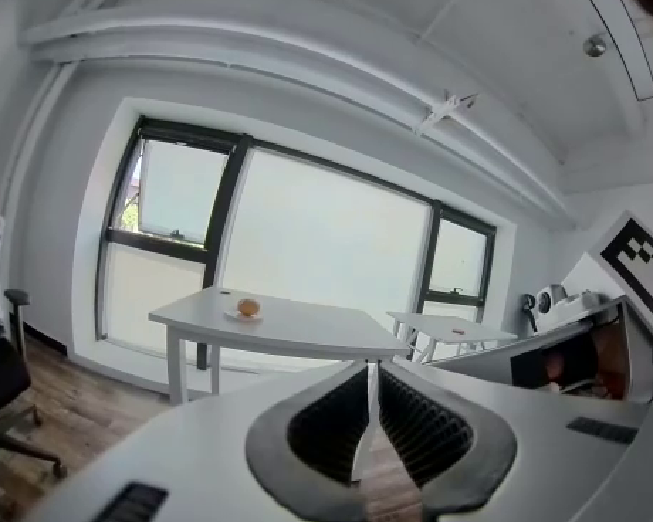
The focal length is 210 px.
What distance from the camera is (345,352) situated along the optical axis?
666 mm

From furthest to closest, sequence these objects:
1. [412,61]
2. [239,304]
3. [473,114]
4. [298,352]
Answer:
[412,61] → [473,114] → [239,304] → [298,352]

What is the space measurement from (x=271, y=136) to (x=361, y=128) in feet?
2.002

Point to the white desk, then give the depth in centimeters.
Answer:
(304,325), 81.4 centimeters

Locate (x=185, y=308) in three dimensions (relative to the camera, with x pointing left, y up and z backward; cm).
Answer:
(50.4, -16.6, -72.0)

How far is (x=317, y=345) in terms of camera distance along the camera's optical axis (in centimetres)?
65.3

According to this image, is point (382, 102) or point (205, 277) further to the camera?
point (205, 277)

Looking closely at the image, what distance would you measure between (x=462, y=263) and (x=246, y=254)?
6.278ft

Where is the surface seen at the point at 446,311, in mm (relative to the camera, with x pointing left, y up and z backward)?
(-1137, -505, -1830)

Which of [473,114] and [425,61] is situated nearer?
[473,114]

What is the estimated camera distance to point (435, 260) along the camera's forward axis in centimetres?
177.1

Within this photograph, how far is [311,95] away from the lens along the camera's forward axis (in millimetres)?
1166

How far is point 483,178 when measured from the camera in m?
1.424

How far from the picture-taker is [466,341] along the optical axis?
0.902 m

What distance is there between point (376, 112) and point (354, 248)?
3.240ft

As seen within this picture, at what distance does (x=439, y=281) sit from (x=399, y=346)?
1.330m

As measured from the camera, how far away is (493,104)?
4.584 ft

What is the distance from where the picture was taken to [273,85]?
1141 mm
